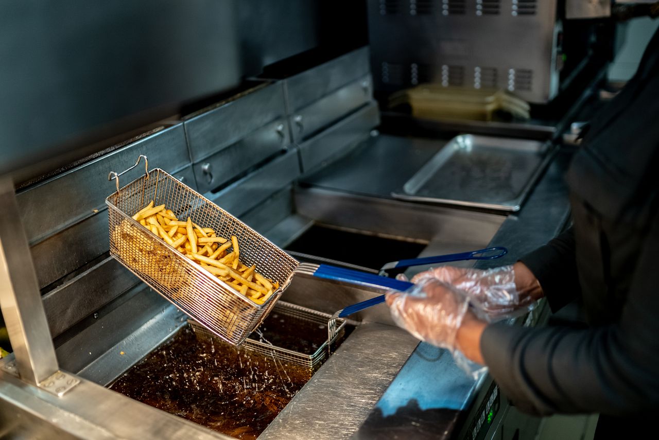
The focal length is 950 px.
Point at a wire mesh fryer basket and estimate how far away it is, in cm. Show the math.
Pixel: (180, 268)
Edges: (113, 193), (266, 314)
Span in pixels = √((266 - 113)² + (314 - 193)²) = 195 px
Real span ≈ 31.9 cm
Depth = focal length · real span / span in pixels = 950 · 31.9 / 195 = 155.4 cm
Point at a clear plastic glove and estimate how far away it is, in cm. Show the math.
Pixel: (488, 289)
Edges: (418, 273), (534, 302)
Span in pixels = √((534 - 418)² + (302 - 273)²) = 120 px
Real span ≈ 19.3 cm
Depth = focal length · real span / span in pixels = 950 · 19.3 / 120 = 152.8 cm
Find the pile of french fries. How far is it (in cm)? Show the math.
Pixel: (207, 251)
Edges: (143, 208), (271, 294)
Span in pixels = √((271 - 143)² + (294 - 208)²) = 154 px
Real span ≈ 25.5 cm
Depth = focal length · real span / span in pixels = 950 · 25.5 / 154 = 157.3 cm
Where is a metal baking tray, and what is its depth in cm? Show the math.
Pixel: (480, 172)
Edges: (391, 193), (550, 158)
Span in pixels = √((550 - 391)² + (193 - 158)²) = 163 px
Real span ≈ 38.6 cm
Depth = focal length · real span / span in pixels = 950 · 38.6 / 163 = 225.0 cm
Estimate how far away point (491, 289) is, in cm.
153.0
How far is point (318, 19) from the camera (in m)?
2.291
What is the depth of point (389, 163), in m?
2.366
